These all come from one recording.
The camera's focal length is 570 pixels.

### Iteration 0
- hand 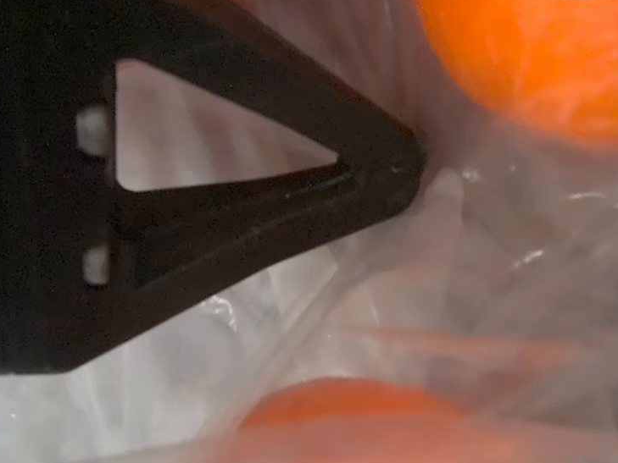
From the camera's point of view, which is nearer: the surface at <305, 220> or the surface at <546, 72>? The surface at <546, 72>.
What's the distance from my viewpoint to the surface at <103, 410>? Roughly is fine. 17 cm.
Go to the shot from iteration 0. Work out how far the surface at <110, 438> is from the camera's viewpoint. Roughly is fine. 16 cm.

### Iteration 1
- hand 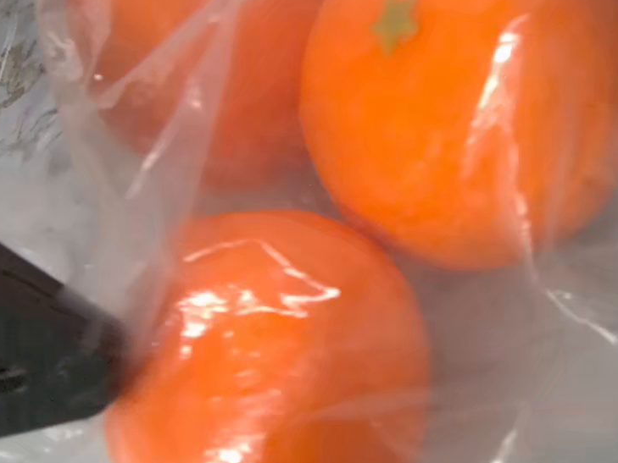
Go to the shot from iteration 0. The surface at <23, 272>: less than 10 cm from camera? Yes.
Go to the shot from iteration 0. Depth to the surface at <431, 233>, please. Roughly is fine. 12 cm.
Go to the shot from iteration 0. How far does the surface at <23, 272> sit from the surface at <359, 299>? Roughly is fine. 7 cm.
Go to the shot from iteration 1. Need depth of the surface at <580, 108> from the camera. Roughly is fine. 11 cm.
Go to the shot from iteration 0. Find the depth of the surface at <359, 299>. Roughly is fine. 13 cm.
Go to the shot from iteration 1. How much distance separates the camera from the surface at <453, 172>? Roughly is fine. 11 cm.
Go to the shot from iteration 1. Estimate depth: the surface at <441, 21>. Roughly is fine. 11 cm.
